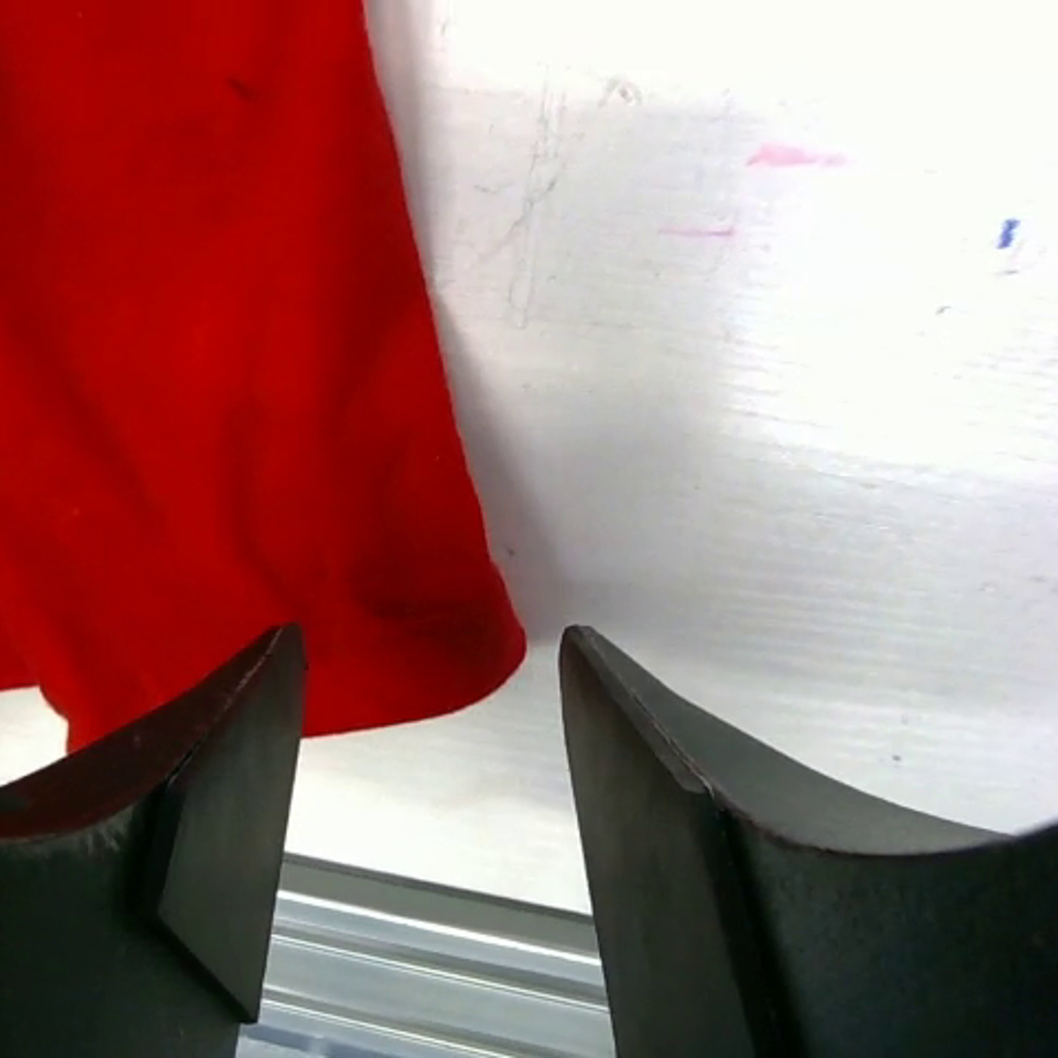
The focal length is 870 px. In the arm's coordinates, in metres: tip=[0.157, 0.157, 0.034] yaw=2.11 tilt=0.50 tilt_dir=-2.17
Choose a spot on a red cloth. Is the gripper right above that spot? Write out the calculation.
Red cloth: pixel (84, 402)
Spot straight below the gripper: (457, 587)
Gap right in the image ≈ -0.073 m
Gap up in the image ≈ 0.033 m
Image right, in the arm's axes = (cos(yaw), sin(yaw)) = (cos(2.11), sin(2.11)) = (-0.513, 0.858)
Image up, in the arm's axes = (-sin(yaw), cos(yaw)) = (-0.858, -0.513)
Move = gap right × image right + gap up × image up = -0.073 × (-0.513, 0.858) + 0.033 × (-0.858, -0.513) = (0.009, -0.080) m
Target = tip + move = (0.157, 0.157) + (0.009, -0.080) = (0.166, 0.077) m
Distance to move = √(0.009² + (-0.080)²) = 0.081 m
Lined up (within 0.02 m)? 0.081 ≥ 0.02, so no
